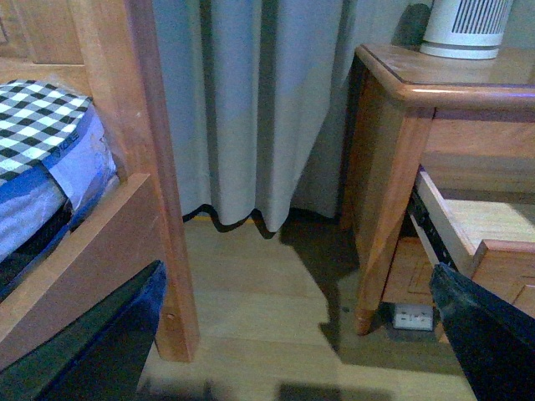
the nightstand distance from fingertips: 40.3 centimeters
